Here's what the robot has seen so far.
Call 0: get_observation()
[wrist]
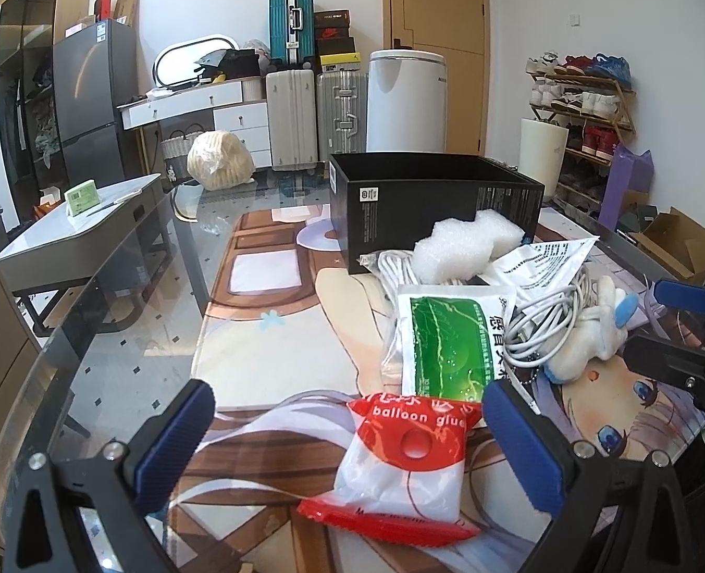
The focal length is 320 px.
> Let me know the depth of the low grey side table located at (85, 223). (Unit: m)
About 0.685 metres.
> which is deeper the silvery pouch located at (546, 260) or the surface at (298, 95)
The surface at (298, 95).
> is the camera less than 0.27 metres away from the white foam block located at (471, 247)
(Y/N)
Y.
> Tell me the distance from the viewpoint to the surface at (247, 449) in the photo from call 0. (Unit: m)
About 0.127 metres.
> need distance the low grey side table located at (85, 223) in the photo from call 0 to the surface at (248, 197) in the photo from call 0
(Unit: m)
About 0.683 metres.
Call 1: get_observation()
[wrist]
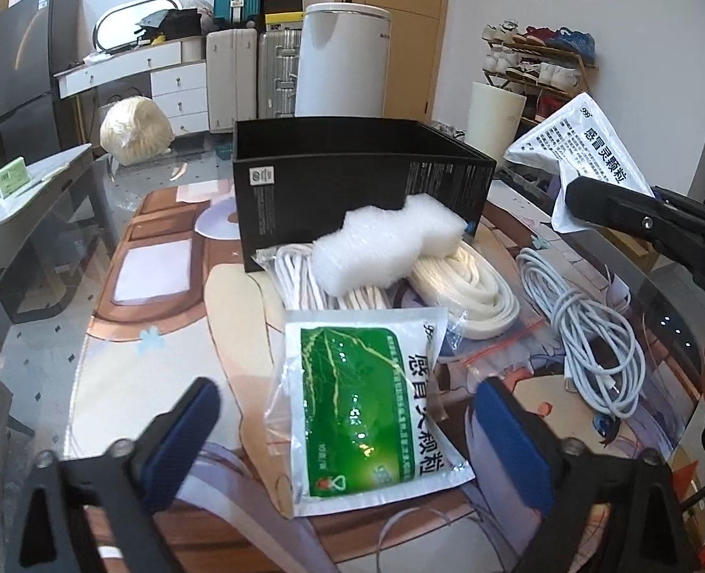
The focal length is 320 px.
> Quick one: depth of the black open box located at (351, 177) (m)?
About 0.177 metres.
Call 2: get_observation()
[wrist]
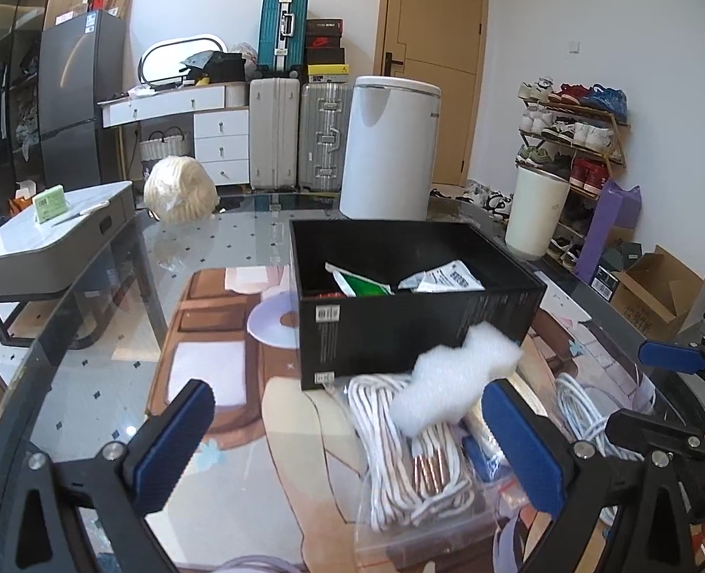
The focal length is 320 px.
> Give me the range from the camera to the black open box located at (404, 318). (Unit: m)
About 0.186 metres.
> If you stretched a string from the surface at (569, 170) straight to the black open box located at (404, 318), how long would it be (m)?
About 1.760 metres.
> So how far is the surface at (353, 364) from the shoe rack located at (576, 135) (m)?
About 1.697 metres.
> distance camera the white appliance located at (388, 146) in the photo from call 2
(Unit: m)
About 0.422 metres.
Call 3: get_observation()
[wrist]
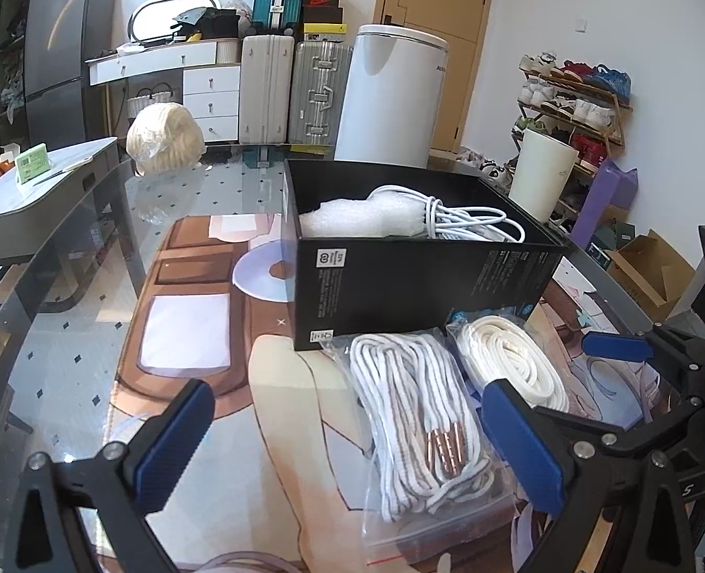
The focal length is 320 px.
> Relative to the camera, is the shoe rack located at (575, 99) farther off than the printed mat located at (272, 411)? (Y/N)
Y.
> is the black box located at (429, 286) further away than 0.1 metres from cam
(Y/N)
Y.
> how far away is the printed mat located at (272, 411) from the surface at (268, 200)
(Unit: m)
About 0.248 metres.
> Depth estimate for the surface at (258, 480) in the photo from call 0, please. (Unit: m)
About 0.114 metres.
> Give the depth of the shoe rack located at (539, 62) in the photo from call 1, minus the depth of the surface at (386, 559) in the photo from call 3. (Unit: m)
1.072 metres.
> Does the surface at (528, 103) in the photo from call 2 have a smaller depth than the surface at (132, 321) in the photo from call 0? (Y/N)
N.
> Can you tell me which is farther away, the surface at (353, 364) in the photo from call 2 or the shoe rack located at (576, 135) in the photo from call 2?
The shoe rack located at (576, 135) in the photo from call 2.
